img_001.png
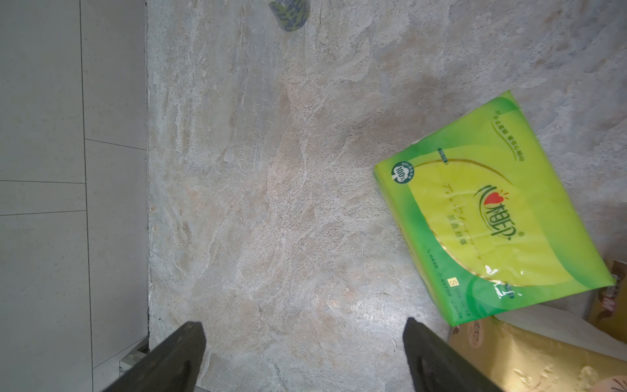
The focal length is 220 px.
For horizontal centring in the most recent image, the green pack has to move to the left.
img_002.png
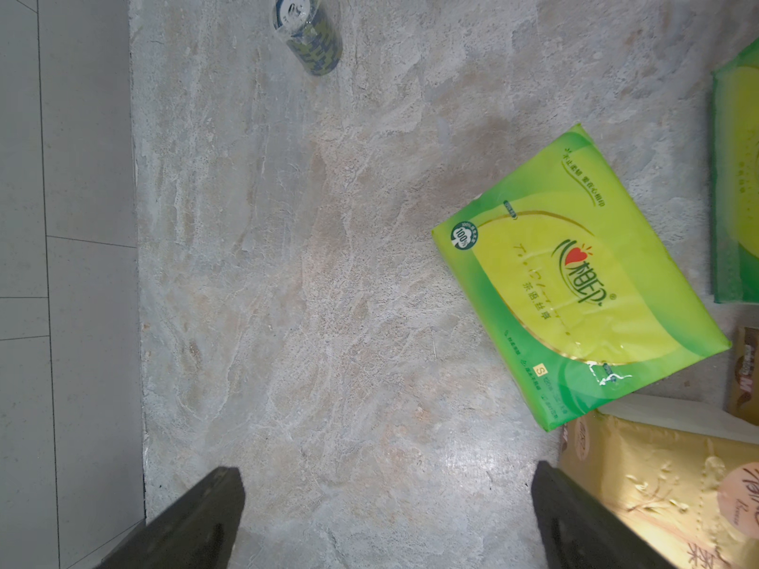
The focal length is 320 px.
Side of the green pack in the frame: right.
